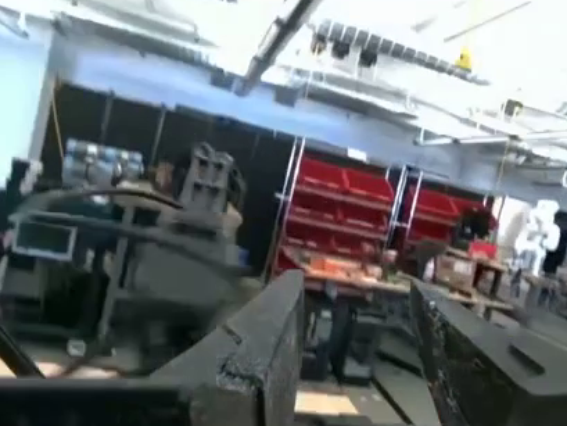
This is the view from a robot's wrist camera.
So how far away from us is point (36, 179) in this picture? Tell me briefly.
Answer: Depth: 2.46 m.
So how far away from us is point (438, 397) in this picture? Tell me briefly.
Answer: Depth: 0.08 m.
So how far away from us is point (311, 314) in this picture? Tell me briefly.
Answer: Depth: 2.87 m.
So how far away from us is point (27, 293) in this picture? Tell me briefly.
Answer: Depth: 2.50 m.
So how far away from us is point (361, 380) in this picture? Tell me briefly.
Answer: Depth: 2.97 m.
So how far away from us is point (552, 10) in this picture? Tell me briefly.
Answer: Depth: 3.28 m.
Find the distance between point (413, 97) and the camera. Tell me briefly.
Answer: Point (413, 97) sits about 4.55 m away.
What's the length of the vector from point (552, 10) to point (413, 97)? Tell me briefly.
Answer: 1.50 m or so.
